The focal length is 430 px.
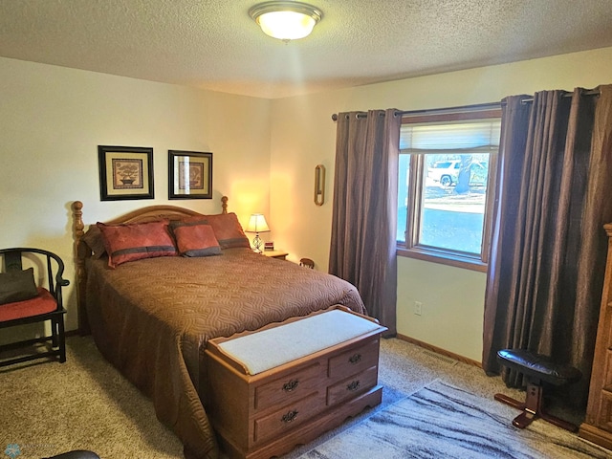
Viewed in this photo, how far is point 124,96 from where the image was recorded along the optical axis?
3.79 m

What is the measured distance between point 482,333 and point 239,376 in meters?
2.04

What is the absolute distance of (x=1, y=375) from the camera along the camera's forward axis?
2984 mm

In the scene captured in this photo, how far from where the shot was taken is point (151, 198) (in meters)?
4.09

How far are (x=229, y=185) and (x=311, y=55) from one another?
6.68 feet

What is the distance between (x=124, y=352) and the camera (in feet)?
9.57

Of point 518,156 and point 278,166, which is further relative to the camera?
point 278,166

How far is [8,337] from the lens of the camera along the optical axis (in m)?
3.42

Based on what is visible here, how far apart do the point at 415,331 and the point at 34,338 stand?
3.15 m

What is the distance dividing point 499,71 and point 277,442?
9.17 ft

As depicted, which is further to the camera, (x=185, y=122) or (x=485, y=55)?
(x=185, y=122)

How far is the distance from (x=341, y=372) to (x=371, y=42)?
1.95 meters

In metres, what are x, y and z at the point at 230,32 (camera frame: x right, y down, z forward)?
(-0.42, -1.11, 2.43)

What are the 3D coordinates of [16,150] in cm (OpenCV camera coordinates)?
(-221, -60, 331)

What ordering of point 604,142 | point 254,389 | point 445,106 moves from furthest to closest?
point 445,106
point 604,142
point 254,389

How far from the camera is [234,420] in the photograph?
7.11ft

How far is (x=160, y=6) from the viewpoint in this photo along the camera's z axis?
2.06m

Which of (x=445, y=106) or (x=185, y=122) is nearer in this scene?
(x=445, y=106)

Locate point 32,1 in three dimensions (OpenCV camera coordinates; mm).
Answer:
(-1291, -1075, 2039)

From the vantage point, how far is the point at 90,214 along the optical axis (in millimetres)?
3730

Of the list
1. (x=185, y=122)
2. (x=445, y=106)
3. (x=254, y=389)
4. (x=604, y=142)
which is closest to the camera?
(x=254, y=389)

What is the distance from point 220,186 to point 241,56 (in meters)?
1.81

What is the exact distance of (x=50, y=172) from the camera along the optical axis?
3480 millimetres
